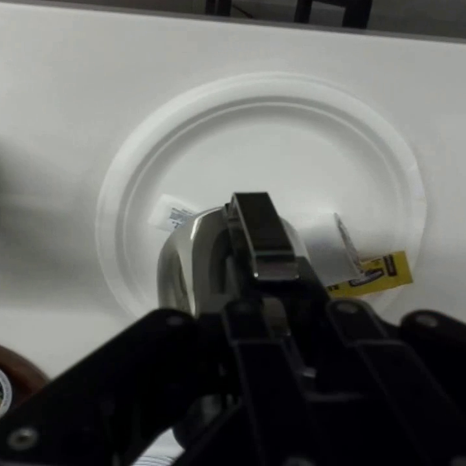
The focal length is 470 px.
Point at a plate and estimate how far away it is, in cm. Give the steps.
Location: (264, 131)
Opposite edges: (96, 212), (413, 155)
Size in the image = sqrt((413 - 96)**2 + (212 - 155)**2) = 322 px
Real size ~ 21.6 cm
Distance = focal length * real size / size in the image = 470 * 21.6 / 322 = 31.5 cm
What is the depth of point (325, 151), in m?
0.320
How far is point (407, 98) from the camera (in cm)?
30.3
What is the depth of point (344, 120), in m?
0.304
